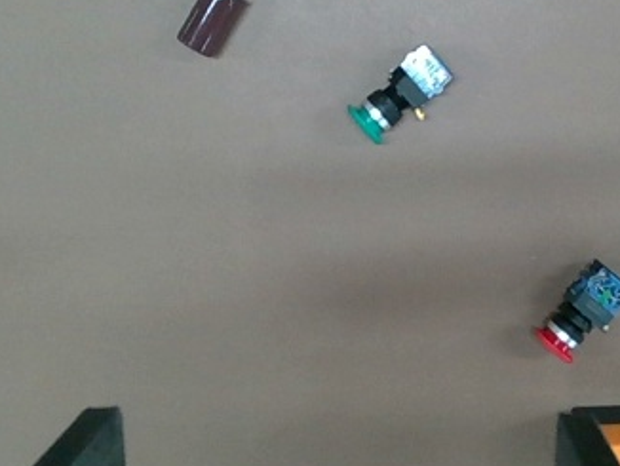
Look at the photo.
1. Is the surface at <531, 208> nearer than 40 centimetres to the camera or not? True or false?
false
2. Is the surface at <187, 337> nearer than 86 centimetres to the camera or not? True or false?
true
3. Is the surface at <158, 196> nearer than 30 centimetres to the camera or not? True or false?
false
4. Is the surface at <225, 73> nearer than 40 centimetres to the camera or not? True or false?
false
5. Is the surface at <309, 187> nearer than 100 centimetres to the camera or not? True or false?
true
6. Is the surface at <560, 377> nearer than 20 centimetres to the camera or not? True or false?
false
